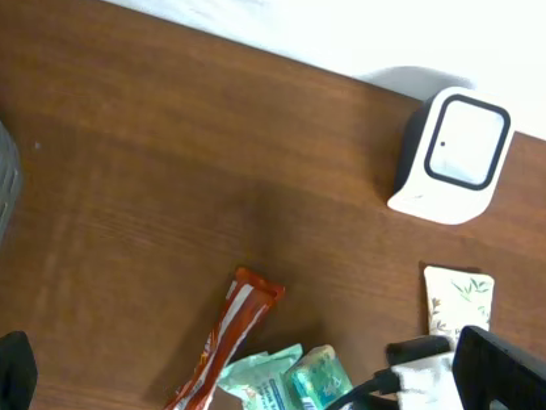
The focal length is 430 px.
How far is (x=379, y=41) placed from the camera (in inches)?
17.58

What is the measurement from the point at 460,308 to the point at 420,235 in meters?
0.088

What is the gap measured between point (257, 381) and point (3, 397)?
0.346m

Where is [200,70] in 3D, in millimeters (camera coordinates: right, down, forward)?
(-84, -154, 483)

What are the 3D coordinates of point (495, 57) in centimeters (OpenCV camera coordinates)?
(21.8, -14.5, 42.9)

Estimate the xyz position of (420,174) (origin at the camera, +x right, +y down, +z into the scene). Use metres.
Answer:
(0.147, -0.031, 0.435)

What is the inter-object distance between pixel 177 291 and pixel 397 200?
0.824 feet

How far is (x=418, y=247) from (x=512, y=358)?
1.413ft

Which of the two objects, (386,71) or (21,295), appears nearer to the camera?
(21,295)

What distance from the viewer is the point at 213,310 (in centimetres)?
43.3

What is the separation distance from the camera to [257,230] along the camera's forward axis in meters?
0.459

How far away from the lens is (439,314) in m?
0.472

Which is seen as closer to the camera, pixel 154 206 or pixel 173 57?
pixel 154 206

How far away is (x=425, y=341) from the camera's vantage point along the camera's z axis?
315 millimetres

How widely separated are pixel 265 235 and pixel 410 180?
0.158 m

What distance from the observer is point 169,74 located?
475 mm

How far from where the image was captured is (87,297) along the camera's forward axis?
411 millimetres

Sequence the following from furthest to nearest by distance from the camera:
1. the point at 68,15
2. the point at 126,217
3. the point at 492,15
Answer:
the point at 68,15, the point at 126,217, the point at 492,15

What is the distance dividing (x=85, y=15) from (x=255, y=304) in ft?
1.225

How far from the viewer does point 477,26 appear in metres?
0.395

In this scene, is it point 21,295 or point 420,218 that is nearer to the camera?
point 21,295

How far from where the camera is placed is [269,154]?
47.9cm

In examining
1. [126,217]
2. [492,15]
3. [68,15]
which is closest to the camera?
[492,15]
